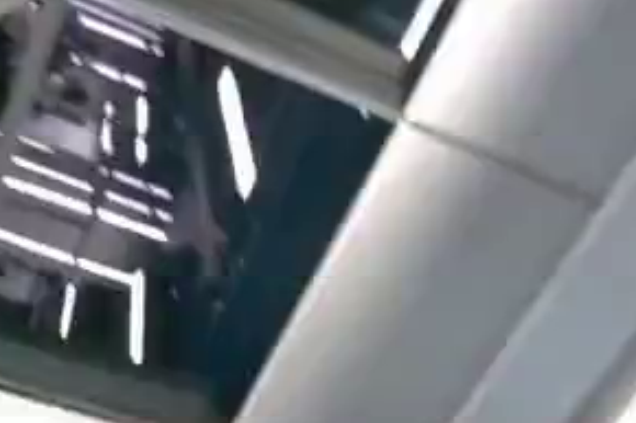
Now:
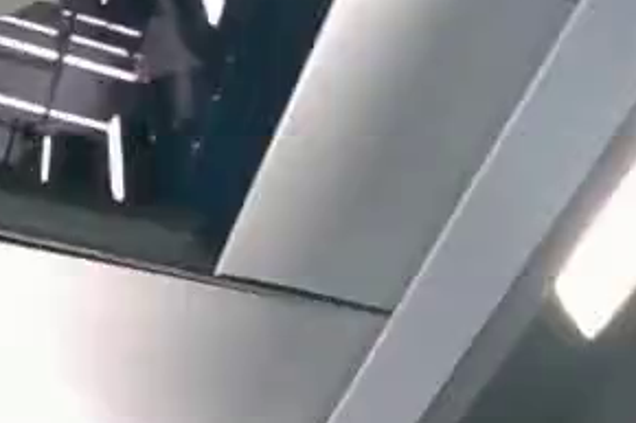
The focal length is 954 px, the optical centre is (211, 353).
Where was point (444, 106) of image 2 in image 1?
[463, 298]
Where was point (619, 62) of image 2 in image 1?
out of view
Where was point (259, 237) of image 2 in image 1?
[273, 409]
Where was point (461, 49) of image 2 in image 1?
[483, 246]
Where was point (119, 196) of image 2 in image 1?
[136, 356]
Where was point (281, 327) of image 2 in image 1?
out of view
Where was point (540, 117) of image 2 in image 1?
[558, 316]
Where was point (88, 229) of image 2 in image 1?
[103, 387]
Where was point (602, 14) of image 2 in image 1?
[621, 223]
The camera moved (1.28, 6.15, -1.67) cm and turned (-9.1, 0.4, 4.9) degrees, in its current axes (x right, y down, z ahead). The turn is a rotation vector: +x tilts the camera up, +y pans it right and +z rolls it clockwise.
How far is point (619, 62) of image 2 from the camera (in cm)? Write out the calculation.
In image 1: out of view, so can't triangulate
Depth by eye: about 319.9 cm
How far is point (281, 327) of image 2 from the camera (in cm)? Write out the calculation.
In image 1: out of view, so can't triangulate
Depth by eye: about 369.9 cm
